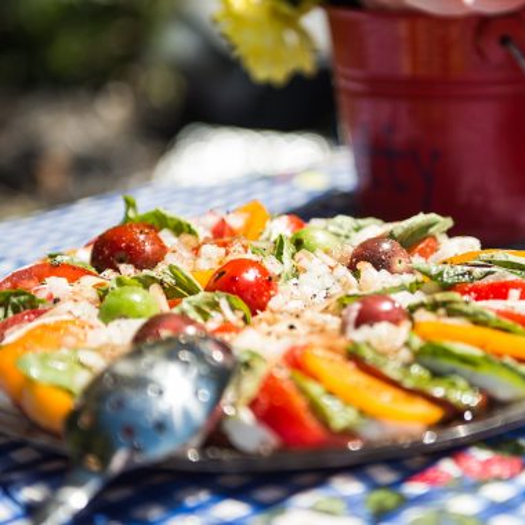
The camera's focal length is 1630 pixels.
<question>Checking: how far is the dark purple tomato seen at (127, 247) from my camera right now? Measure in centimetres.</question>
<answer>Its depth is about 78.5 centimetres.</answer>
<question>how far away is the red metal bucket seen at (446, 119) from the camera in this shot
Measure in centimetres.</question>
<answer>Around 93.8 centimetres.</answer>
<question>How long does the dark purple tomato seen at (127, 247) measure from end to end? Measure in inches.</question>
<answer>Maybe 1.4 inches.</answer>
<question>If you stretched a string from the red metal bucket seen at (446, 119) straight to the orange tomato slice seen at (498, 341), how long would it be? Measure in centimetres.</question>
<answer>Straight line: 29.5 centimetres.</answer>
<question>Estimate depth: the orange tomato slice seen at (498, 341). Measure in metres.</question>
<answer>0.666 metres.</answer>
